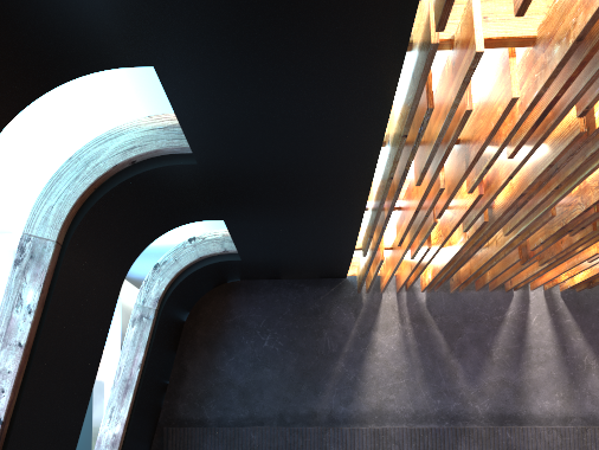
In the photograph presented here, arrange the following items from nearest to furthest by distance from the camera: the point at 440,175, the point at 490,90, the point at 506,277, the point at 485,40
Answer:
the point at 485,40 → the point at 490,90 → the point at 440,175 → the point at 506,277

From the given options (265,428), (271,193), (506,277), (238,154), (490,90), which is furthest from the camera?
(265,428)

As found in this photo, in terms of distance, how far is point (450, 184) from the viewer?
536 cm

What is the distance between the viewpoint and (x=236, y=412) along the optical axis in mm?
9623

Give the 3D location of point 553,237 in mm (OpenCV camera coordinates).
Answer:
(1616, 68, 6891)

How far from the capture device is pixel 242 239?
7.33m

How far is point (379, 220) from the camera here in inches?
257

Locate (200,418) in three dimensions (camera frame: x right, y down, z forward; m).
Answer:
(-0.91, 1.75, 9.62)

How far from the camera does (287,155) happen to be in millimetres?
4938

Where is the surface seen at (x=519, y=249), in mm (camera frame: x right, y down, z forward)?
(1559, 162, 7674)

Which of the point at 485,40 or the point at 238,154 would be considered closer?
the point at 485,40

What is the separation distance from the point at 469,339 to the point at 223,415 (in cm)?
233

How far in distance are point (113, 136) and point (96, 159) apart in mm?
136

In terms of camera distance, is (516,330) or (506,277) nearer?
(506,277)

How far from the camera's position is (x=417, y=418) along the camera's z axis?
9.61 m

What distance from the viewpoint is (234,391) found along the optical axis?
31.7 feet

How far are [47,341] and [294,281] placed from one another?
16.0ft

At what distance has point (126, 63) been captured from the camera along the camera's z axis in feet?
11.6

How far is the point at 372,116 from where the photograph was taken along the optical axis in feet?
14.2

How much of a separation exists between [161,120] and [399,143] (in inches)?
50.5

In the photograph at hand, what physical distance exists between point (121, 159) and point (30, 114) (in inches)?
50.7

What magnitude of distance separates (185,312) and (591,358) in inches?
143

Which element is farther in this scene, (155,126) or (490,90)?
(155,126)
